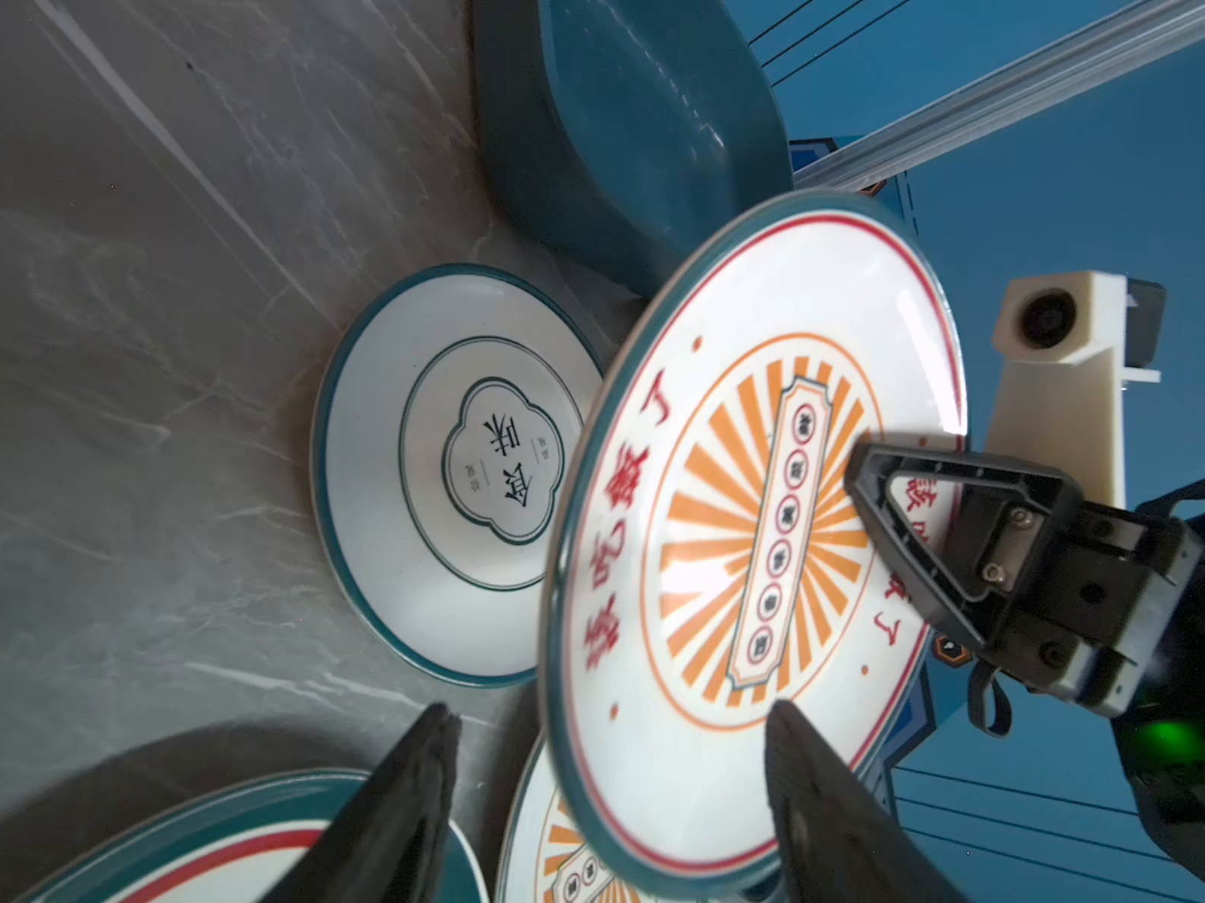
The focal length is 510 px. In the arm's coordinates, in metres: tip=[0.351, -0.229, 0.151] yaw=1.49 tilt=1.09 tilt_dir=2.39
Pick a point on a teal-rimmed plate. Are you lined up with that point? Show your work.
Teal-rimmed plate: pixel (215, 851)
Where the gripper would land if it went straight down: (580, 731)
Error right in the image ~ -0.020 m
Error up in the image ~ -0.040 m
Image right, in the arm's axes = (cos(yaw), sin(yaw)) = (cos(1.49), sin(1.49)) = (0.081, 0.997)
Image up, in the arm's axes = (-sin(yaw), cos(yaw)) = (-0.997, 0.081)
Move = error right * image right + error up * image up = -0.020 * (0.081, 0.997) + (-0.040) * (-0.997, 0.081) = (0.038, -0.023) m
Goal = tip + move = (0.351, -0.229) + (0.038, -0.023) = (0.389, -0.252) m
Length of the move = sqrt(0.038**2 + (-0.023)**2) = 0.044 m
Lined up (within 0.02 m)? 0.044 >= 0.02, so no
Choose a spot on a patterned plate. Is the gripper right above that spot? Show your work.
Patterned plate: pixel (461, 381)
Where the gripper would land if it went straight down: (580, 731)
Error right in the image ~ 0.049 m (as if seen from straight overhead; perspective puts the point's pixel left of the landing spot)
Error up in the image ~ 0.120 m
Image right, in the arm's axes = (cos(yaw), sin(yaw)) = (cos(1.49), sin(1.49)) = (0.081, 0.997)
Image up, in the arm's axes = (-sin(yaw), cos(yaw)) = (-0.997, 0.081)
Move = error right * image right + error up * image up = 0.049 * (0.081, 0.997) + 0.120 * (-0.997, 0.081) = (-0.116, 0.059) m
Goal = tip + move = (0.351, -0.229) + (-0.116, 0.059) = (0.235, -0.170) m
Length of the move = sqrt((-0.116)**2 + 0.059**2) = 0.130 m
Lined up (within 0.02 m)? 0.130 >= 0.02, so no
